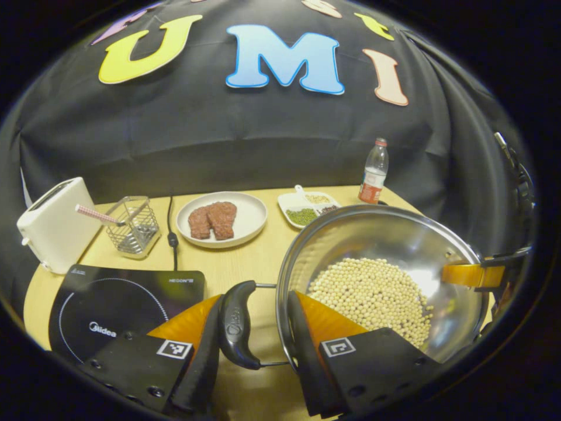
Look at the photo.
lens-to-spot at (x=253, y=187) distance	23.5 inches
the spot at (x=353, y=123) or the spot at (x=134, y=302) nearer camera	the spot at (x=134, y=302)
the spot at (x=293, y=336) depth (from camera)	3.3 inches
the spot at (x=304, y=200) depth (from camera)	20.7 inches
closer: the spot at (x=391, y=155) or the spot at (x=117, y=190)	the spot at (x=117, y=190)
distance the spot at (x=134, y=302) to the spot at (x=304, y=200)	18.8 inches
